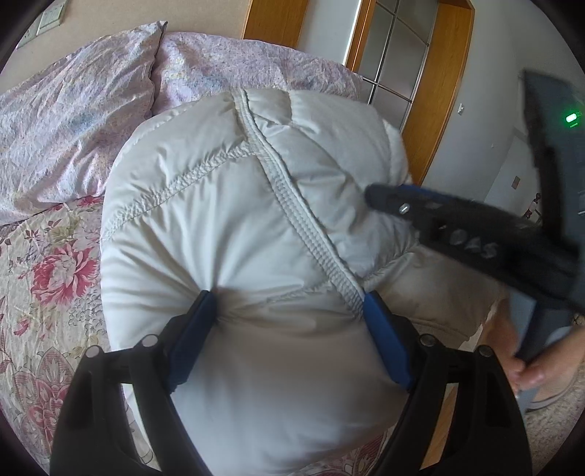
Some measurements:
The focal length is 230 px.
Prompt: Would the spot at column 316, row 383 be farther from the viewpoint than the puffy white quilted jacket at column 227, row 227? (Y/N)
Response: N

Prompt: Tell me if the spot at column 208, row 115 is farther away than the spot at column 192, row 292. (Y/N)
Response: Y

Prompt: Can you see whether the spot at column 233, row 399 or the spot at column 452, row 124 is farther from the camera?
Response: The spot at column 452, row 124, by depth.

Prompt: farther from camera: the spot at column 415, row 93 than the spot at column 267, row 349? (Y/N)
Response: Y

